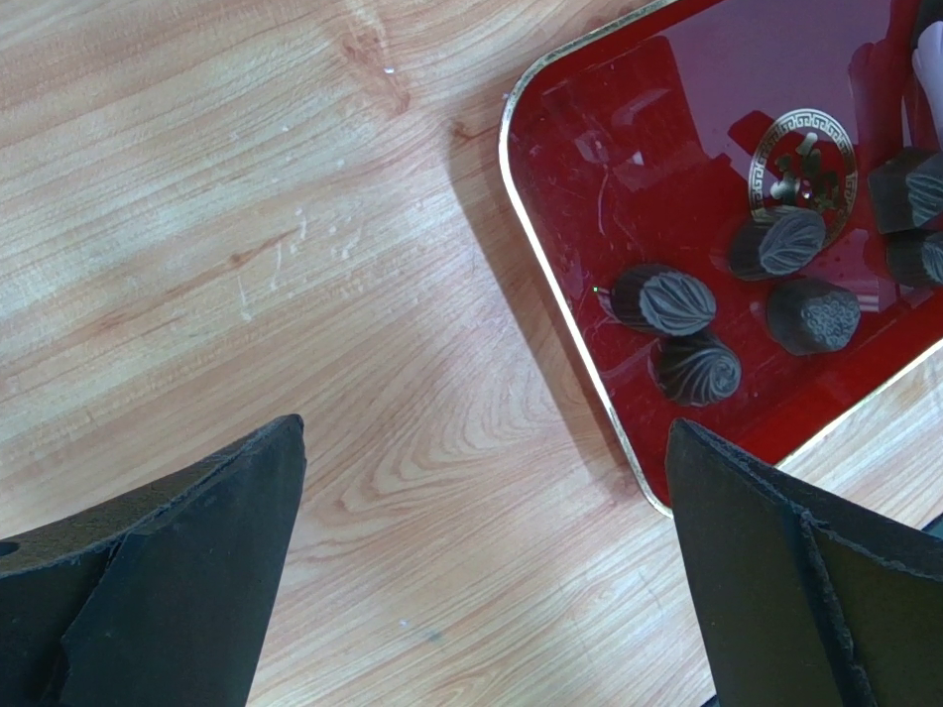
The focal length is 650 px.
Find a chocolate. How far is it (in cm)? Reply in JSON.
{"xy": [811, 308], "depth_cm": 24.2}
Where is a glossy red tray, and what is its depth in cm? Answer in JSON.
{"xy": [661, 113], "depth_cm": 21.9}
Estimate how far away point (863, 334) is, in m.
0.269
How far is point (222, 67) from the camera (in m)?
0.172
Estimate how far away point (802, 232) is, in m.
0.232
